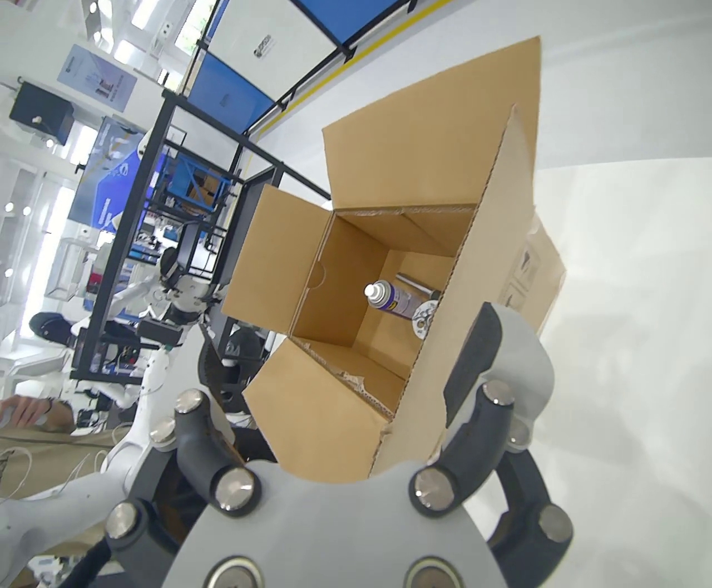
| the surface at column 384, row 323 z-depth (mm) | 510 |
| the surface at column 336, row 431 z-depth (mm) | 300 |
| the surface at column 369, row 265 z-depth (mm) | 524 |
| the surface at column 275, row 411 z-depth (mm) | 372 |
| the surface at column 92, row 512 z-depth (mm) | 428 |
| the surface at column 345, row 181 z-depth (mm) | 409 |
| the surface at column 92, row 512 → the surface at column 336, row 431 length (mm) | 493 |
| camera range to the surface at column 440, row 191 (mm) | 287 |
